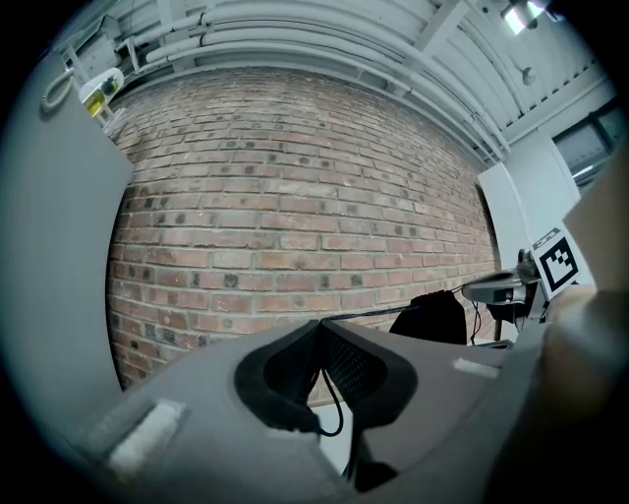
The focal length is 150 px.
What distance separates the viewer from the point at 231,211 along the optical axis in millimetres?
394

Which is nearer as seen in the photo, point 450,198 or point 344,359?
point 344,359

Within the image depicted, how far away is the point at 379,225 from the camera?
503 mm

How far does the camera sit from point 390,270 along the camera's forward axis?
484 mm

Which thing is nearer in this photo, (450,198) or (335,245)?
(335,245)

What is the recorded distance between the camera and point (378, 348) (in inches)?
2.45

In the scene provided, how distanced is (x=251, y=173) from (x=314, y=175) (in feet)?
0.698

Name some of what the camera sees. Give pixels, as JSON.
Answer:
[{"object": "bag", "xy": [432, 316]}, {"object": "cord", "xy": [332, 395]}]

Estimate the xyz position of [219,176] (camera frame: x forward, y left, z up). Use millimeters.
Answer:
(402, 315, 237)

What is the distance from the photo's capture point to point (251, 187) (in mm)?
420

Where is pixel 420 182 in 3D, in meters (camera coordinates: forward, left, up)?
(0.619, -0.515, 0.336)

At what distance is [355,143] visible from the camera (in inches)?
22.10

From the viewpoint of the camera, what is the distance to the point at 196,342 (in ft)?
0.999

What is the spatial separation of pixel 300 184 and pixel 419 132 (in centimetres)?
103.7

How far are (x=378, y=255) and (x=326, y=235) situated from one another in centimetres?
19.2

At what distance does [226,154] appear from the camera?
1.376 ft

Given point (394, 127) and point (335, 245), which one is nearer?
point (335, 245)

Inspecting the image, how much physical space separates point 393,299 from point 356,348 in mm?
479
